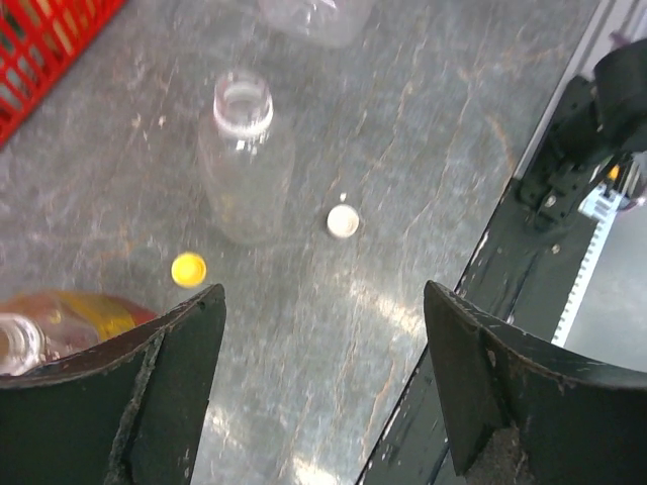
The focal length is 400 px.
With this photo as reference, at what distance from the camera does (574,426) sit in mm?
57

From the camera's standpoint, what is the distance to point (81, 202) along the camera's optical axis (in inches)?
14.79

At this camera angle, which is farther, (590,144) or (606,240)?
(606,240)

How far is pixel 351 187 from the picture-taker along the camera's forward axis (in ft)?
1.380

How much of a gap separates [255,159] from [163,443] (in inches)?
6.55

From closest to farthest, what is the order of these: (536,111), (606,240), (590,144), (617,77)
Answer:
(617,77)
(590,144)
(606,240)
(536,111)

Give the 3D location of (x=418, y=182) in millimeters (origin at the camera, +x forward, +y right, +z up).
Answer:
(434, 97, 67)

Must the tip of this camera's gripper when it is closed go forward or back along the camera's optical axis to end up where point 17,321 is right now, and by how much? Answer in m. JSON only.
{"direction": "forward", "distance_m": 0.045}

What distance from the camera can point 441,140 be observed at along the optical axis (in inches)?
17.73

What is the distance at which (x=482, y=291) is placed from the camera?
415mm

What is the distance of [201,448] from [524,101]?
516 mm

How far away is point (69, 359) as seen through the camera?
83 millimetres

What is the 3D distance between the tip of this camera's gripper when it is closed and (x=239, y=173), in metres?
0.120

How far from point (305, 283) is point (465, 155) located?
235mm

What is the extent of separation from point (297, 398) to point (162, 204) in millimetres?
227

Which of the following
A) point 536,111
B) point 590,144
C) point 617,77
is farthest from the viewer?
point 536,111

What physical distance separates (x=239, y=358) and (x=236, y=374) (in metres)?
0.014

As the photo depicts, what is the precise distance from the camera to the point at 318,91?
44.2 cm

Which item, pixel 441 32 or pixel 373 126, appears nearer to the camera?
pixel 373 126

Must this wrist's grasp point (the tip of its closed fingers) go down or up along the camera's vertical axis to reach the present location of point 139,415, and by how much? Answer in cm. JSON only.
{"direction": "down", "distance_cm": 1.7}

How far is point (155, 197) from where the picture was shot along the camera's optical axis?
15.25 inches

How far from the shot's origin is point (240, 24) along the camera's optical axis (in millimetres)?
447

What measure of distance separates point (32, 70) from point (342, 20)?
0.325m

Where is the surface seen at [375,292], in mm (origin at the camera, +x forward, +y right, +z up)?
(398, 46, -49)

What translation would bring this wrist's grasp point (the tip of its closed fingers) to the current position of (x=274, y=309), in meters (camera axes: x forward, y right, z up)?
(0.231, -0.051, -0.044)

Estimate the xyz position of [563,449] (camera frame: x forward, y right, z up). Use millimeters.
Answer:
(61, 37, -32)

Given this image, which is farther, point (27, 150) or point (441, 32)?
point (441, 32)
